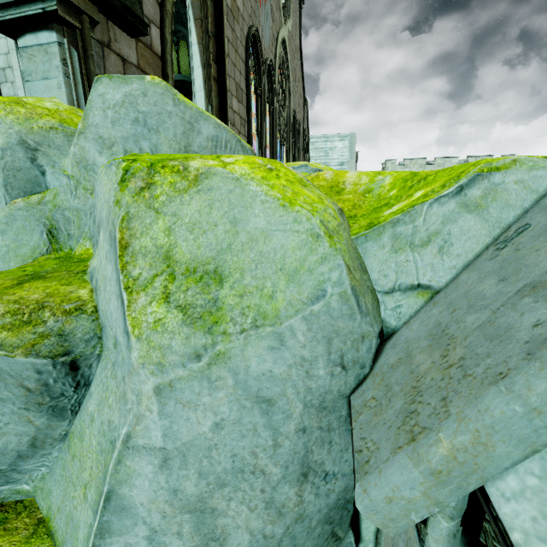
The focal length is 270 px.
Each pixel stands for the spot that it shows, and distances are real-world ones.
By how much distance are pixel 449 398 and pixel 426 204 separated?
1017 mm

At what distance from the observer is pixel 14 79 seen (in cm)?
893

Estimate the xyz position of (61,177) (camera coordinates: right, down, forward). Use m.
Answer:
(-2.18, -0.99, 2.81)

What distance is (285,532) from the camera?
1.57 meters

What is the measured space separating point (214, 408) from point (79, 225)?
2534mm

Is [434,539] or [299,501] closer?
[434,539]

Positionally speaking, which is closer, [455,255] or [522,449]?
[522,449]

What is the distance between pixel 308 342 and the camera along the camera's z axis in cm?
130

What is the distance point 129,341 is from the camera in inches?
47.9

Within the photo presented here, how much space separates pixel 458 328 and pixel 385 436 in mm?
536

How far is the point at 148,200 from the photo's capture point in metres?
1.52

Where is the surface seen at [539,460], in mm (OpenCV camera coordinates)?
(773, 542, 794)

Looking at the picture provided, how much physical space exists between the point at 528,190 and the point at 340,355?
1.23 m

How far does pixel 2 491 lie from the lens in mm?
1713

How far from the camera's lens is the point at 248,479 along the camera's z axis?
53.9 inches

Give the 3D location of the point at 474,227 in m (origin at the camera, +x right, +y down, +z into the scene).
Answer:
(1.06, -0.24, 1.44)

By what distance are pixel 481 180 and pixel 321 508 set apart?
81.5 inches

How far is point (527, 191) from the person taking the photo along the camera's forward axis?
1.34 metres

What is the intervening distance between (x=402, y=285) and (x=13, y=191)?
3653 millimetres

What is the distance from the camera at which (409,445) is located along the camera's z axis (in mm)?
955

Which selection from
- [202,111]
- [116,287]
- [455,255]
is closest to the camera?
[116,287]

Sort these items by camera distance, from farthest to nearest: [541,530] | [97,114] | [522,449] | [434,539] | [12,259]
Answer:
1. [97,114]
2. [12,259]
3. [434,539]
4. [522,449]
5. [541,530]

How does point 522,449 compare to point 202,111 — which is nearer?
point 522,449
